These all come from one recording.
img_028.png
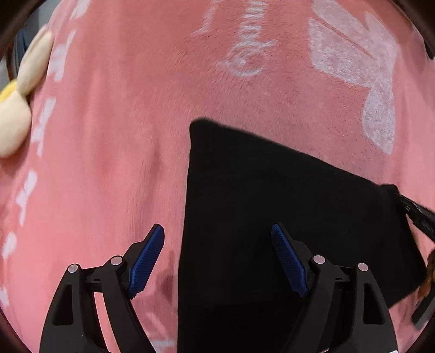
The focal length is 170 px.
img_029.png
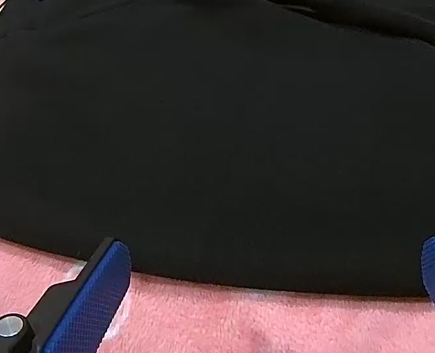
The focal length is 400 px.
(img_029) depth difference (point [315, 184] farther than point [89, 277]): 9 centimetres
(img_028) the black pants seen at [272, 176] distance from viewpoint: 15 centimetres
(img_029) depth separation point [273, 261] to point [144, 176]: 3 centimetres
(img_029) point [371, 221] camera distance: 18 centimetres
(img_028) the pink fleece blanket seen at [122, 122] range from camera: 16 centimetres
